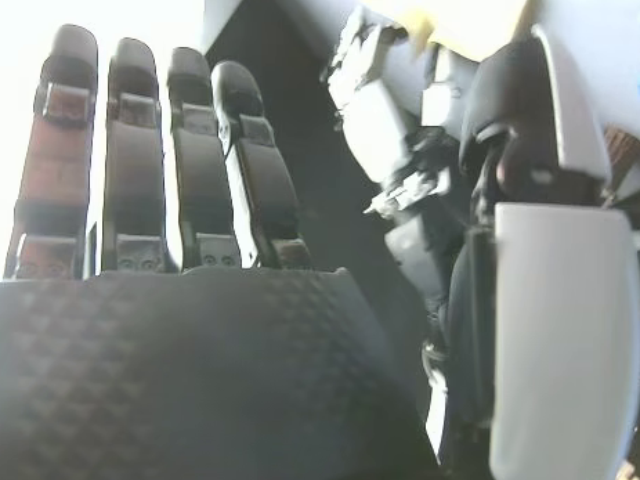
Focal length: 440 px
Is the separation between the spot at pixel <302, 3> and the camera under 2000 millimeters? True or false? True
How much farther from the viewer is the spot at pixel <217, 3> than the spot at pixel <610, 49>? Answer in a sentence. The depth gap between the spot at pixel <610, 49> and the farther spot at pixel <217, 3> is 228 millimeters.
As seen in the photo, which lies farther from the camera: the spot at pixel <340, 213> or the spot at pixel <190, 39>? Answer in a sentence. Of the spot at pixel <340, 213> and the spot at pixel <190, 39>, the one with the larger depth is the spot at pixel <340, 213>.
How far is the spot at pixel <619, 161> from me, looking through this camera? Answer in a sentence. Looking through the camera, the spot at pixel <619, 161> is about 436 millimeters away.
Give the depth of the spot at pixel <307, 108> relative to the camera. Answer in a sentence. The range from the camera to the spot at pixel <307, 108> is 839 millimeters.
How far would I have to move to get from the spot at pixel <610, 49> to the spot at pixel <190, 39> in a straight line? Answer in a sentence. The 3D distance between the spot at pixel <610, 49> and the spot at pixel <190, 39> comes to 469 millimeters.
Tell me the distance between the spot at pixel <217, 3> and the spot at pixel <619, 161>. Answer in a sentence. Measured point to point, the spot at pixel <217, 3> and the spot at pixel <619, 161> are 505 millimeters apart.
